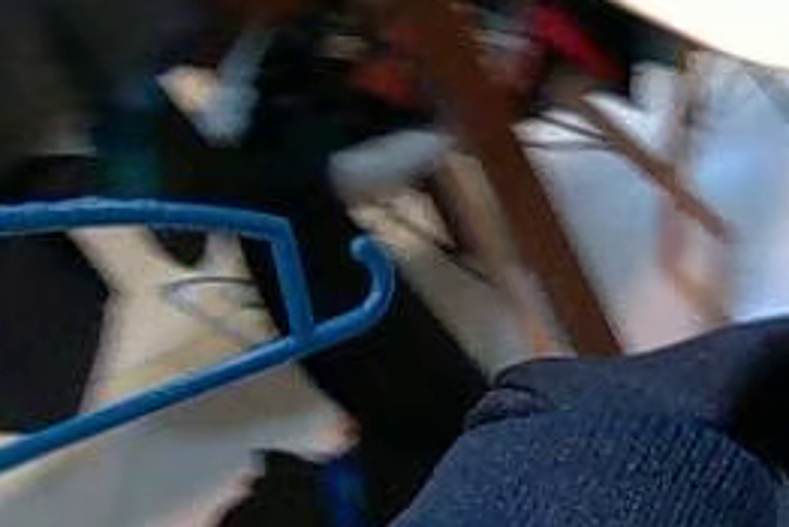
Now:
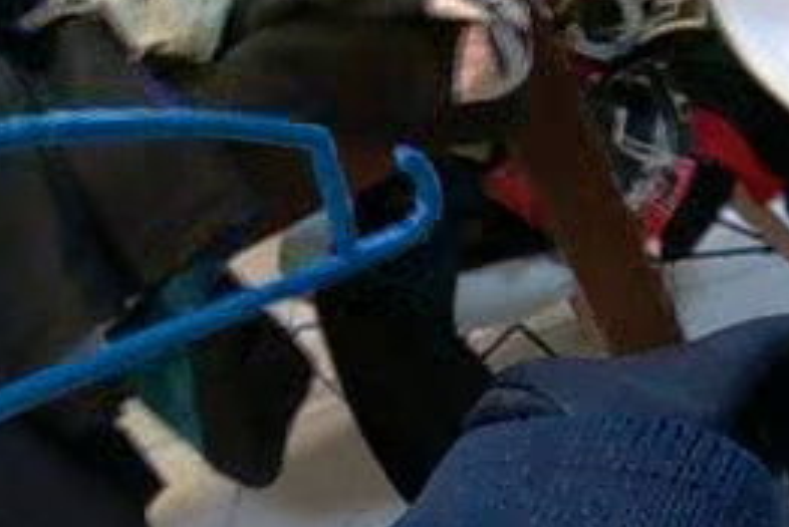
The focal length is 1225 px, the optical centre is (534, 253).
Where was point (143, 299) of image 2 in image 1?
[107, 102]
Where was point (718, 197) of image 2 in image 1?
[555, 79]
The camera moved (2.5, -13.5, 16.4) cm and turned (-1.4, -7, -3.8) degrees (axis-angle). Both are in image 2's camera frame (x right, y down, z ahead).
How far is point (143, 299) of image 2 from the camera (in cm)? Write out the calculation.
In image 1: (107, 102)
Lens distortion: small
With the camera's turn undone = (107, 102) rotated by (1.4, 7, 3.8) degrees = (279, 55)
Parallax in y = 55 - 299 = -244 px
Pixels from centre = 55 - 253 = -198 px
Depth = (focal length * move down - pixels from centre * move ahead) / parallax = (1225 * (-13.5) - (-198) * 16.4) / (-244) = (-16537.5 - (-3247.2)) / (-244) = -13290.3 / (-244) = 54.5 cm
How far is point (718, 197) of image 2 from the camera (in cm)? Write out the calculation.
In image 1: (555, 79)
Lens distortion: small
With the camera's turn undone = (555, 79) rotated by (1.4, 7, 3.8) degrees = (719, 53)
Parallax in y = 53 - 197 = -144 px
Pixels from centre = 53 - 253 = -200 px
Depth = (focal length * move down - pixels from centre * move ahead) / parallax = (1225 * (-13.5) - (-200) * 16.4) / (-144) = (-16537.5 - (-3280)) / (-144) = -13257.5 / (-144) = 92.1 cm
